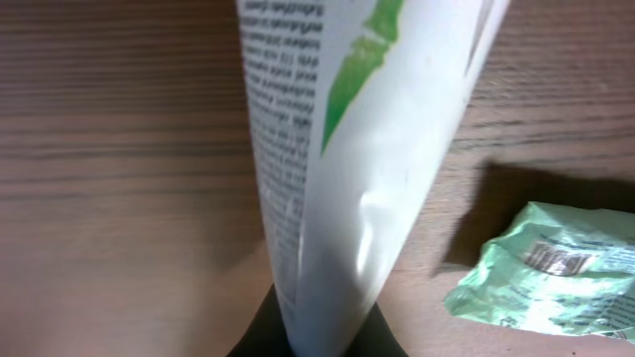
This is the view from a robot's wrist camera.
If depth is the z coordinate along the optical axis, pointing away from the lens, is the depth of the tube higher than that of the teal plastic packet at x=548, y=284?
No
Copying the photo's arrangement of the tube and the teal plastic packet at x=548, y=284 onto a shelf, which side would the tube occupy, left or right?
Left
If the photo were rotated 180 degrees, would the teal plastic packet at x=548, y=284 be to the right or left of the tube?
Left
